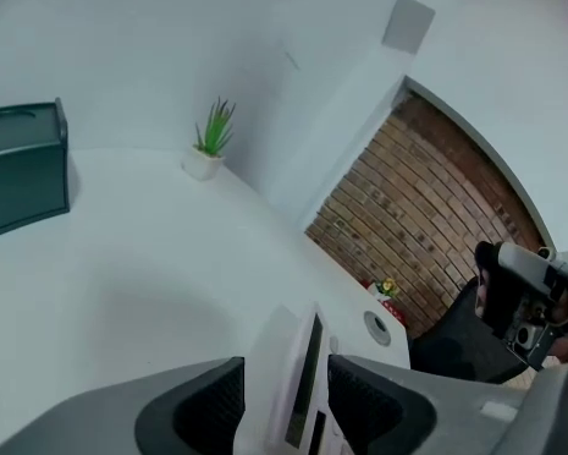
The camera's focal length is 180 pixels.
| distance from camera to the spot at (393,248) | 90 centimetres |
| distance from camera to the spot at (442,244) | 79 centimetres |
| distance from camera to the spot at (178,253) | 17 centimetres |
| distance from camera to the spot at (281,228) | 34 centimetres |
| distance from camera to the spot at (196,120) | 36 centimetres |
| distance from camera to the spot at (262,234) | 29 centimetres |
